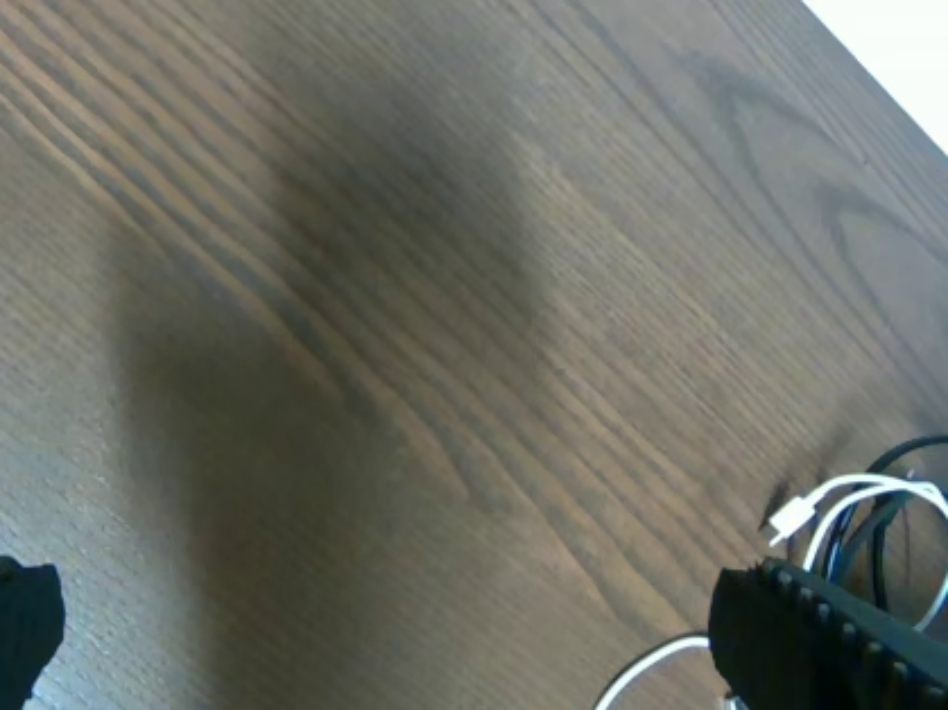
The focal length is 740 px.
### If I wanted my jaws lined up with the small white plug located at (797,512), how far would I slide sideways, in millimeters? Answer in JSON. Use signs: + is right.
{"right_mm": 185}

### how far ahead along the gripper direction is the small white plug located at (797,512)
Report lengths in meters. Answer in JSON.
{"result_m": 0.194}

